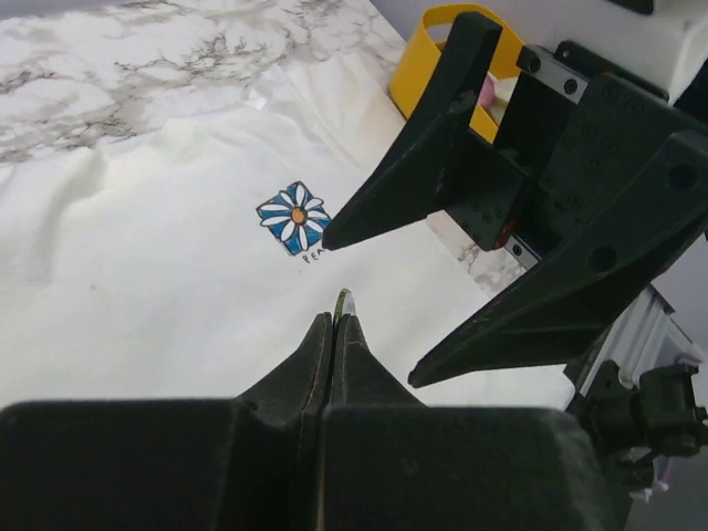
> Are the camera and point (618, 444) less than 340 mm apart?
no
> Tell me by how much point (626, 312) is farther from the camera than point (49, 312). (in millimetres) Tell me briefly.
351 mm.
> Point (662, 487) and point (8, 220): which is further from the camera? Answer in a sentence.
Point (662, 487) is further away.
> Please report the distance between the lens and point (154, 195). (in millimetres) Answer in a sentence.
That's 424 mm.
